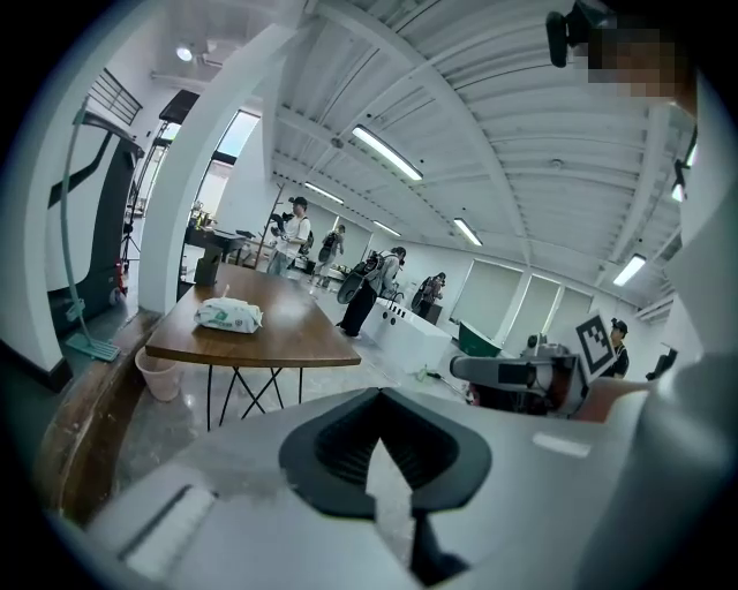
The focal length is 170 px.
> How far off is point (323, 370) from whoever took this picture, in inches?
About 59in.
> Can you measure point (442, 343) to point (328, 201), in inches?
About 188in.
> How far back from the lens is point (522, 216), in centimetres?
About 222cm.
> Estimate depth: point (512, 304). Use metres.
About 3.71m.
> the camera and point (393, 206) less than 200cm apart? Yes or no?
No.
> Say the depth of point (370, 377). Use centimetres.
About 169cm.
